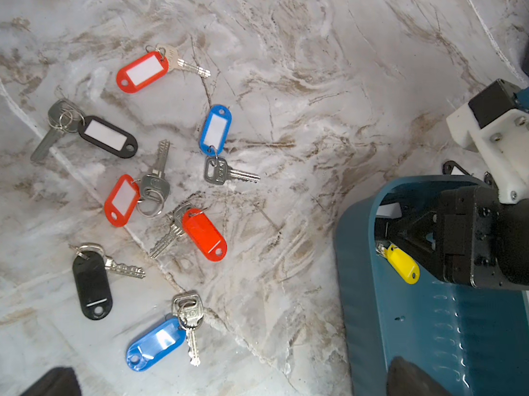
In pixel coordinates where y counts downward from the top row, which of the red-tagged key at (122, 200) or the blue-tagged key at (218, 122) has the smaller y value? the blue-tagged key
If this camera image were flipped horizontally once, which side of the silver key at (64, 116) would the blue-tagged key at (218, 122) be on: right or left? left
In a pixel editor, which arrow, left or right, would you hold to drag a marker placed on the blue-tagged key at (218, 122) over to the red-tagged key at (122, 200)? left
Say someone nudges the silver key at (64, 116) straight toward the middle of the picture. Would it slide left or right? right
